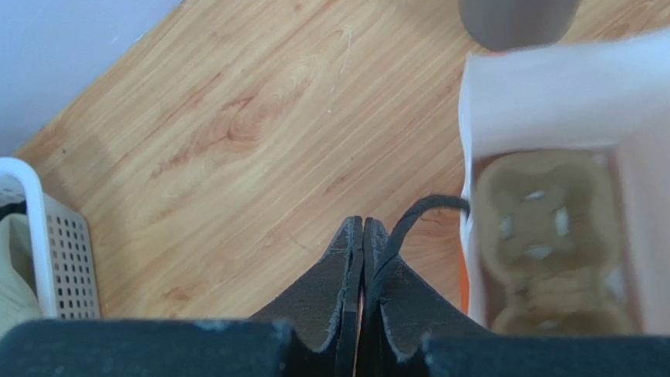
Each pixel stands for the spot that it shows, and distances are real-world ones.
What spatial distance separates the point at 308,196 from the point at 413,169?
3.91 inches

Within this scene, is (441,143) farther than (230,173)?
No

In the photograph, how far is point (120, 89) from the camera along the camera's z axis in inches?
20.84

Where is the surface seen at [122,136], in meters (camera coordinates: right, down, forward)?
(-0.216, -0.054, 0.521)

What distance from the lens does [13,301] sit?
0.372 metres

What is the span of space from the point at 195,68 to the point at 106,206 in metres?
0.165

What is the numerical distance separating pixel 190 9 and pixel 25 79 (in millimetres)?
169

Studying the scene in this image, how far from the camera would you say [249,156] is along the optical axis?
48.6 centimetres

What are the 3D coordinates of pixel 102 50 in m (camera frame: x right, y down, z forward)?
(-0.234, -0.140, 0.514)

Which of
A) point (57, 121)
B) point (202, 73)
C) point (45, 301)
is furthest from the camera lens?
point (57, 121)

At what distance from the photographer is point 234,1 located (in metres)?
0.512

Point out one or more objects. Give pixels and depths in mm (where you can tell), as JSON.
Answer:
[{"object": "thin black bag handle", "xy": [421, 206]}, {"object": "white basket", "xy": [62, 246], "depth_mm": 445}, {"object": "pulp cup carrier", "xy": [537, 223]}]

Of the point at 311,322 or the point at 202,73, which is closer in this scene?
the point at 311,322

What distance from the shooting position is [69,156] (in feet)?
1.748

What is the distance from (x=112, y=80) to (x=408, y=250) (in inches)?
13.90

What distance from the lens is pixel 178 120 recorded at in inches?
20.04

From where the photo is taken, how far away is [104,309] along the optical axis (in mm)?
499

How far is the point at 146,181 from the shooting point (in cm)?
50.8
